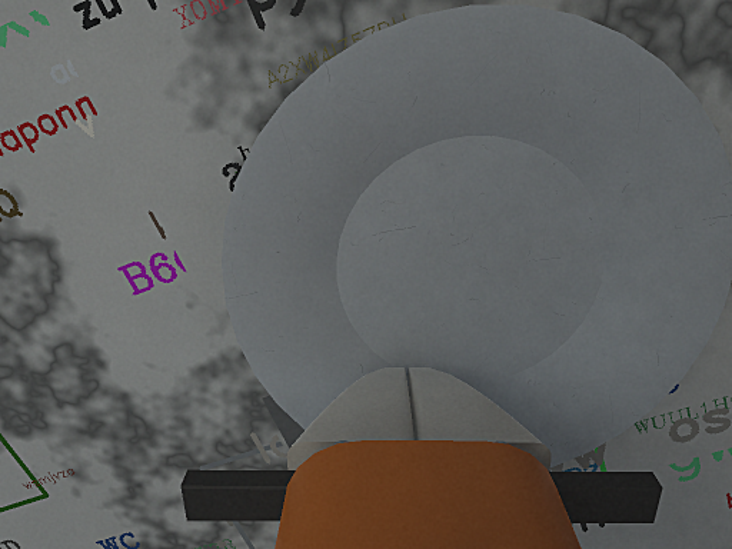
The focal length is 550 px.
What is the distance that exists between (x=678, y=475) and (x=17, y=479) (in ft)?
0.80

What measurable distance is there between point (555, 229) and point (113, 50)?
0.13 meters

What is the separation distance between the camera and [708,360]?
18.2 centimetres

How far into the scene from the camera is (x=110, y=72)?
15.0cm

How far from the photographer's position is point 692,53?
0.15 metres

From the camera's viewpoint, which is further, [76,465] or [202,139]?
[76,465]

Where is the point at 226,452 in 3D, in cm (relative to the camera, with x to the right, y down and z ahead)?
(-5.0, 6.4, 20.0)

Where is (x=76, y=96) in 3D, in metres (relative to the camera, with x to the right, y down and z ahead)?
(-0.080, -0.049, 0.153)

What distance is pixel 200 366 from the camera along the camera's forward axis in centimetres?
18.6

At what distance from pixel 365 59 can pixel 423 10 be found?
23 mm

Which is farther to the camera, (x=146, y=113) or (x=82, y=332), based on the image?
(x=82, y=332)

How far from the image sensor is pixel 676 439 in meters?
0.20

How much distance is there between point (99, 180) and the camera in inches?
6.37

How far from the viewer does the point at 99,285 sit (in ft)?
0.57

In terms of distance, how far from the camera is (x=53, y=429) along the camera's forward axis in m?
0.20

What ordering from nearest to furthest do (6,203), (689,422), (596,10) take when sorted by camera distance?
(596,10) < (6,203) < (689,422)

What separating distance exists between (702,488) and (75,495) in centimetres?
23.3
